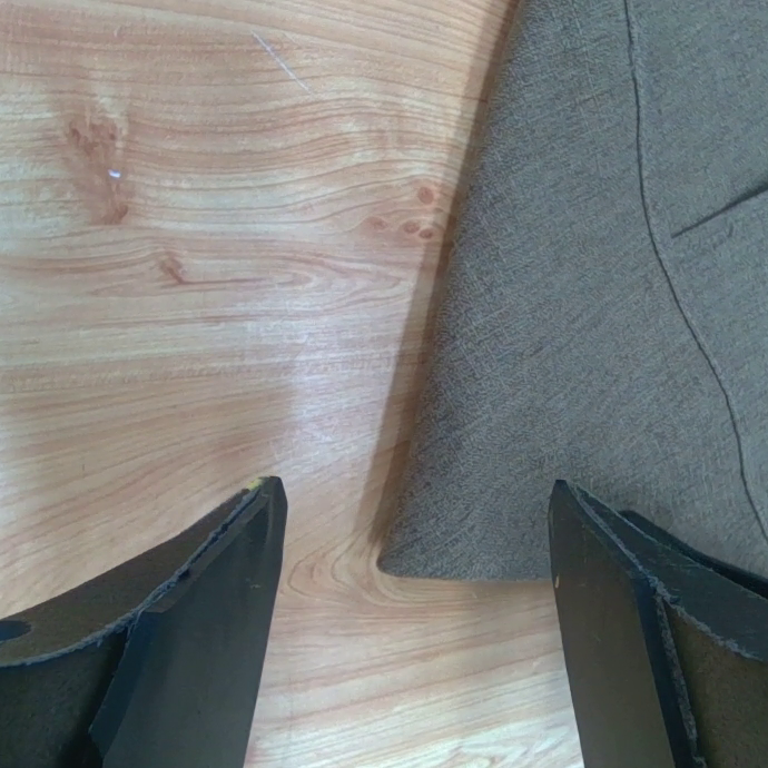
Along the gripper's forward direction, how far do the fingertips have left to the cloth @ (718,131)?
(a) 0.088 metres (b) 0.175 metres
b
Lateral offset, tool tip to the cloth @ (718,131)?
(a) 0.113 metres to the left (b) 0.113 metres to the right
b
